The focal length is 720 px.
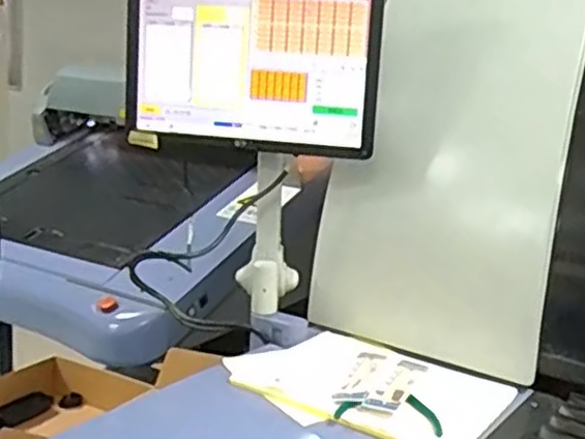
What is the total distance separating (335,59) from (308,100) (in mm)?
72

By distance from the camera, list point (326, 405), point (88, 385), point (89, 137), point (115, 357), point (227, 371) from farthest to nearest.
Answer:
1. point (89, 137)
2. point (115, 357)
3. point (88, 385)
4. point (227, 371)
5. point (326, 405)

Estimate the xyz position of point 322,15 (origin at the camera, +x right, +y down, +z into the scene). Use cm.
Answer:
(4.4, -29.6, 104.4)

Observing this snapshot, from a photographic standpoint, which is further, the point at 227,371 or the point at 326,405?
the point at 227,371

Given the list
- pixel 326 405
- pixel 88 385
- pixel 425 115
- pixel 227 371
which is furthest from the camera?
pixel 88 385

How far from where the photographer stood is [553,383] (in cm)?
99.5

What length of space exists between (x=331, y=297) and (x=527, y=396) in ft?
1.14

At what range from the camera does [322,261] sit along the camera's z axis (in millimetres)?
1193

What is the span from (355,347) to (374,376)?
12.6cm

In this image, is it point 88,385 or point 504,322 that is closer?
point 504,322

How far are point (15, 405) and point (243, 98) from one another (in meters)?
0.80

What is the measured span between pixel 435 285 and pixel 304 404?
312 mm

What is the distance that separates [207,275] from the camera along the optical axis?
5.890ft

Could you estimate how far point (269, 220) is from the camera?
1.18 meters

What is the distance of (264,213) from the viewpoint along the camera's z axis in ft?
3.85

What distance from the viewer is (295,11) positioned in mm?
1056

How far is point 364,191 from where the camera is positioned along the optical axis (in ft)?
3.84

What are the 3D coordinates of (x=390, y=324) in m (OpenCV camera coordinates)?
(0.154, 0.164, 1.117)

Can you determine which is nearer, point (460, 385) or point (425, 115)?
point (460, 385)

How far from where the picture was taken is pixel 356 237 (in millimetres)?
1172

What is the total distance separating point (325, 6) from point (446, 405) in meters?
0.58

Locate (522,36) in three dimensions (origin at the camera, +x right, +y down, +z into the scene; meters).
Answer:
(0.344, -0.274, 1.058)

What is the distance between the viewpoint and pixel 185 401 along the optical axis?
2.894ft
